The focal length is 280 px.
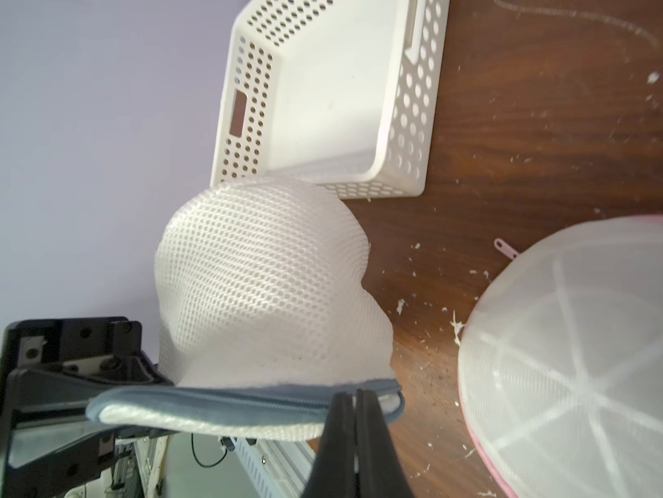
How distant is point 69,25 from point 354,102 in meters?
0.542

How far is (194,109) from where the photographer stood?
63.7cm

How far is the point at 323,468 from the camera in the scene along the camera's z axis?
6.2cm

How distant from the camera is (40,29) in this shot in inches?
18.98

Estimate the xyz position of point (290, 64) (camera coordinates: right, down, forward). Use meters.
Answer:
(-0.065, -0.282, 0.460)

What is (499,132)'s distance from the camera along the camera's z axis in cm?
21.7

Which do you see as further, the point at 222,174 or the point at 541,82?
the point at 222,174

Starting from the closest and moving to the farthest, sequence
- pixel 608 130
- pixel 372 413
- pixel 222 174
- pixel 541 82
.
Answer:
pixel 372 413
pixel 608 130
pixel 541 82
pixel 222 174

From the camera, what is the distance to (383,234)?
0.290 m

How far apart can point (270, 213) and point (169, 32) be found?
0.648 metres

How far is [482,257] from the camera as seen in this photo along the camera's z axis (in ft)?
0.712

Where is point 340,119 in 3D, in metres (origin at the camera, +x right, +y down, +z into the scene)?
(0.013, -0.153, 0.355)

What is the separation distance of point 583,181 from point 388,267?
16.1 cm

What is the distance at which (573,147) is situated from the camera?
182mm

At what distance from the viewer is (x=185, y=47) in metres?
0.606

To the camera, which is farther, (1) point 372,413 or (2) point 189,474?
(2) point 189,474

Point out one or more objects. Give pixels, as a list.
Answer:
- mesh dome (268, 280)

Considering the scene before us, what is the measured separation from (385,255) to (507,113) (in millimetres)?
151
